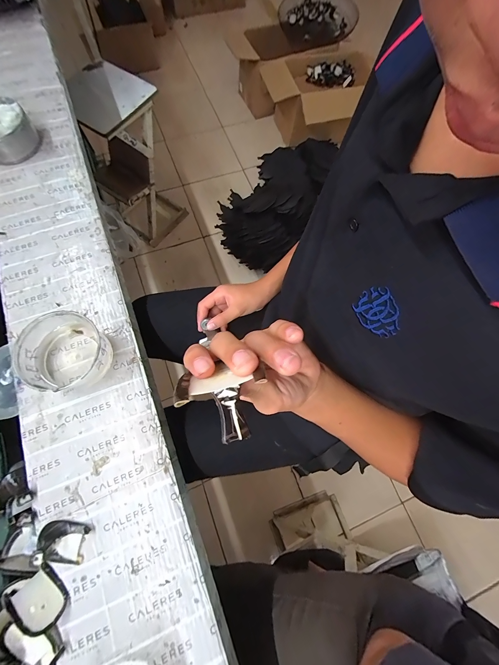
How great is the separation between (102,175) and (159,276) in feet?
1.806

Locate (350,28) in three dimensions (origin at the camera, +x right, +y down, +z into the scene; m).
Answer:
(0.676, -2.027, 1.719)

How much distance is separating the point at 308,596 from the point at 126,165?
5.857 feet

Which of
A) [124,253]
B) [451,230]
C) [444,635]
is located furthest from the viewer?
[124,253]

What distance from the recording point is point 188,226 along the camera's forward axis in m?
1.555

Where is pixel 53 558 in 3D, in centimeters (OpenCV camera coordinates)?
(-26.4, 30.5, 34.8)

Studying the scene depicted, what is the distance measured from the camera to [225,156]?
1770mm

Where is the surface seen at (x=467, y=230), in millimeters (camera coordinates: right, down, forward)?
(119, -56, 141)

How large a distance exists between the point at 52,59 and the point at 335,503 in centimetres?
177.3

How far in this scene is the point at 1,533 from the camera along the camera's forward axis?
0.374 m

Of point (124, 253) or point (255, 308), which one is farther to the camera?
point (124, 253)

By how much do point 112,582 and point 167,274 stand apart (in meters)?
1.287

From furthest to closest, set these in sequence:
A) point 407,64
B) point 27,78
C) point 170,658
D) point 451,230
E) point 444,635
point 27,78 → point 444,635 → point 170,658 → point 407,64 → point 451,230

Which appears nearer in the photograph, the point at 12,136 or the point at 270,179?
the point at 12,136

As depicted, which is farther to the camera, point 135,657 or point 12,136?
point 12,136

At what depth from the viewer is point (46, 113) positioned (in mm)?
594

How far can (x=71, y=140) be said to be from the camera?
567mm

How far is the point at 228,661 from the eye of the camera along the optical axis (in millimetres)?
334

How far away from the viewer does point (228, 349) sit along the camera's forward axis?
0.147m

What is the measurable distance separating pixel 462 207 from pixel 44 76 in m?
0.957

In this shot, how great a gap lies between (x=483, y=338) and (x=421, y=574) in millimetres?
679

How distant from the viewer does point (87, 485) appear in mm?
378

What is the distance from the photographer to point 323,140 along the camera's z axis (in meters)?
1.536
